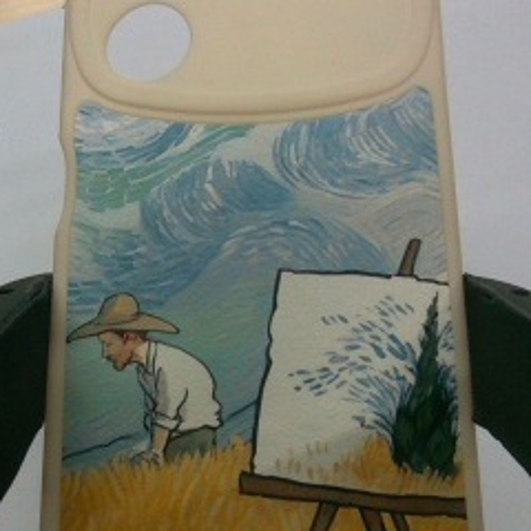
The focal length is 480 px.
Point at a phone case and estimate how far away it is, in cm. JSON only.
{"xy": [257, 399], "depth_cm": 7.6}
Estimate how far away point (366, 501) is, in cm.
7.8
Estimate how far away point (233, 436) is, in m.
0.075
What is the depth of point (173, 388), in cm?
7.6
